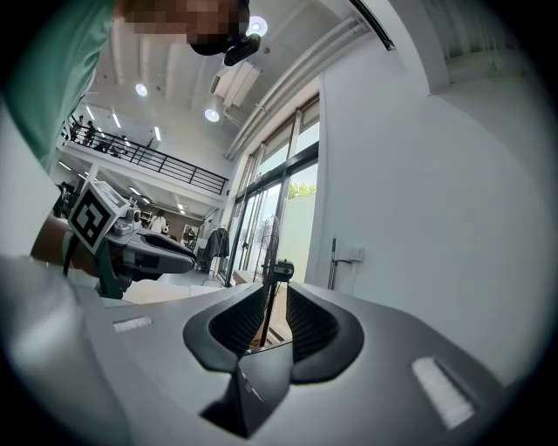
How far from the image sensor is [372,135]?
0.777 meters

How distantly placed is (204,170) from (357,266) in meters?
4.918

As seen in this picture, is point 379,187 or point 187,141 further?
point 187,141

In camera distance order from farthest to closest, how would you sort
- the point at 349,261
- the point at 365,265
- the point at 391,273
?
the point at 349,261, the point at 365,265, the point at 391,273

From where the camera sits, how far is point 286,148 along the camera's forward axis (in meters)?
2.489

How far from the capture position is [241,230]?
2.938 meters

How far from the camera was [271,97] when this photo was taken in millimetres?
2534

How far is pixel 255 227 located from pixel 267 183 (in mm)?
890

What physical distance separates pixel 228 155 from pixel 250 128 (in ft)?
5.177

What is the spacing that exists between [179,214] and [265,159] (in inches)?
173.49

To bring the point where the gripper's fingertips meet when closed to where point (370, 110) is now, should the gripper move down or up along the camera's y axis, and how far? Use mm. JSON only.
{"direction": "up", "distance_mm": 996}

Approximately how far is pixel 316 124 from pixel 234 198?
9.393 ft

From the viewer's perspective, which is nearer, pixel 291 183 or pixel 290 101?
pixel 291 183

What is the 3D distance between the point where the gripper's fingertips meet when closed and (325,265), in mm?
859

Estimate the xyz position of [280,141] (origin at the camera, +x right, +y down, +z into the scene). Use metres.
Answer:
(0.077, -1.794, 2.845)

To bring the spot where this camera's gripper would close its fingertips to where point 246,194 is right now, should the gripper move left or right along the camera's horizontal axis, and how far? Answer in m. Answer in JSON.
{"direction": "left", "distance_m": 0.739}

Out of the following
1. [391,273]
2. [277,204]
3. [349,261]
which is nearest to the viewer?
[391,273]

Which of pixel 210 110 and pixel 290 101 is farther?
pixel 210 110

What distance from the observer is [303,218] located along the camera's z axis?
158.0 cm

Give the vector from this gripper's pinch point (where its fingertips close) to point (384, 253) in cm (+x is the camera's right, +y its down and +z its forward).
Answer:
(57.7, 13.5, 47.2)

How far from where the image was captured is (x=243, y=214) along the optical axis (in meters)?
3.064

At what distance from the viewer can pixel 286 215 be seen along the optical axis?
73.93 inches

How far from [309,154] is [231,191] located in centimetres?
272.5

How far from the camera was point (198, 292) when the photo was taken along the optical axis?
2.044 meters

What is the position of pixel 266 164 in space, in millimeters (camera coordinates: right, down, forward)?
(-256, -1291, 3032)

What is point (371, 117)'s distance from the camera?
0.798 m

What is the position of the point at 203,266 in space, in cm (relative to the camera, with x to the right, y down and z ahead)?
(-209.8, 138.2, 336.9)
